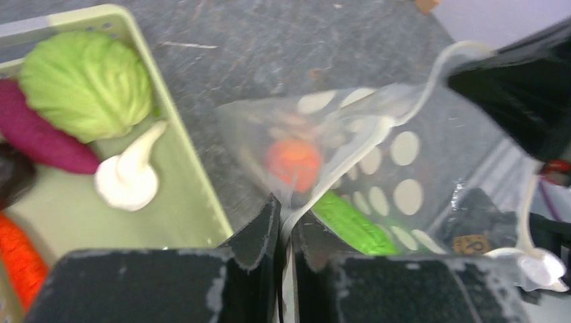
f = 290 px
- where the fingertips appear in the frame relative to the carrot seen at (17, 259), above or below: Above.
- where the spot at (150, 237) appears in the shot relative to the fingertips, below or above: Below.
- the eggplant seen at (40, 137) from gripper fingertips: 10.2 inches.
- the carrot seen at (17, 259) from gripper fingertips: 10.8 inches.
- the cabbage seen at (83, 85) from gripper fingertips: 8.2 inches.
